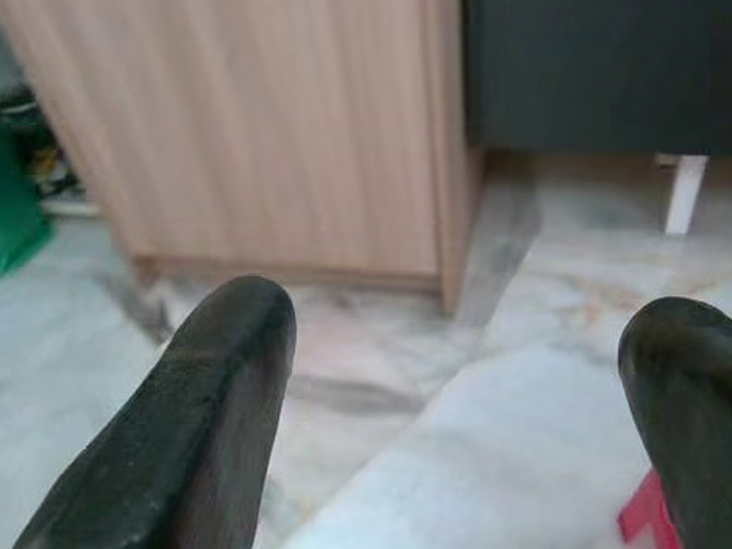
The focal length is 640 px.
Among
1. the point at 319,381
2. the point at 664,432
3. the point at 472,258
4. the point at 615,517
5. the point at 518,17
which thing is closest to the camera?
the point at 664,432

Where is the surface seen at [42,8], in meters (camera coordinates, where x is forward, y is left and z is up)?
(0.842, 0.406, 0.335)

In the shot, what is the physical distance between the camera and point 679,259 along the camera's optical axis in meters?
1.07

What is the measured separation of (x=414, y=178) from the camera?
34.18 inches

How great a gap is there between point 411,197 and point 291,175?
0.574 feet

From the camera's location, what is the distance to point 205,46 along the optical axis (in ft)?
2.68

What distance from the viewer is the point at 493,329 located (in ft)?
3.28

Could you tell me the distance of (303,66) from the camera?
0.80 metres

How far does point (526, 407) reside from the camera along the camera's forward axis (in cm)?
87.9

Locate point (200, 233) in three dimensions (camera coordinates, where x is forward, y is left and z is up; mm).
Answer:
(1043, 264, 65)

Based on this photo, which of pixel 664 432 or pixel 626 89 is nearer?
pixel 664 432

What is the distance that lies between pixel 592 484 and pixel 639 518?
4.10 inches

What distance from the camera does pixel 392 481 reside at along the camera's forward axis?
823 millimetres

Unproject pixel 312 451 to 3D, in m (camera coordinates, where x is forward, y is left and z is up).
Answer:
(0.874, 0.073, -0.246)

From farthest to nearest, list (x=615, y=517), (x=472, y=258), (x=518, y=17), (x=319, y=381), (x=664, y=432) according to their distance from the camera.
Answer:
(x=472, y=258)
(x=319, y=381)
(x=518, y=17)
(x=615, y=517)
(x=664, y=432)

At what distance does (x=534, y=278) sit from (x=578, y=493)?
414mm

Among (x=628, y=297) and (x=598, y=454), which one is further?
(x=628, y=297)

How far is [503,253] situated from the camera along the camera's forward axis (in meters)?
1.15

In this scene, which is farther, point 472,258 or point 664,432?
point 472,258

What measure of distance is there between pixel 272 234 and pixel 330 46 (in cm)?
33.2

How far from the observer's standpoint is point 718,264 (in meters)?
1.05

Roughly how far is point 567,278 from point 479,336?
0.674 feet

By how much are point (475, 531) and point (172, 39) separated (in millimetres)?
718
